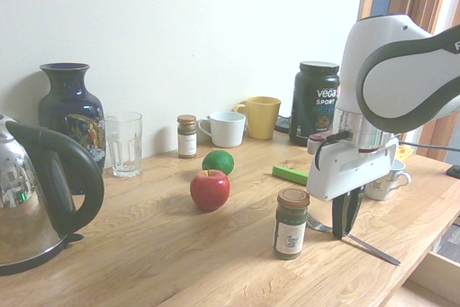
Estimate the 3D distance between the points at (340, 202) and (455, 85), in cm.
27.2
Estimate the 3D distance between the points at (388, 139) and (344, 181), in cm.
9.2
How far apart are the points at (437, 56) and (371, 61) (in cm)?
6.8
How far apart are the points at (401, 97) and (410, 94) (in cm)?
0.9
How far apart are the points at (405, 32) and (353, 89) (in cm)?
9.3
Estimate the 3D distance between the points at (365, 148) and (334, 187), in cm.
7.9
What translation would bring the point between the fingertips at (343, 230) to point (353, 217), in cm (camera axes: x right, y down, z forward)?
1.3, -2.4, -1.2
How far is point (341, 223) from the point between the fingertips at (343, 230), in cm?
3.1
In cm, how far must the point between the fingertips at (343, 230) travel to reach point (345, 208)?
6.1
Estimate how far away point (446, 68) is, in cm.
34.6
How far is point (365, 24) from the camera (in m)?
0.47
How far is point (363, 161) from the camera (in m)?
0.56
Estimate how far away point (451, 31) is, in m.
0.34
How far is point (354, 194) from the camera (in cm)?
59.7
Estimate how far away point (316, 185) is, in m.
0.52
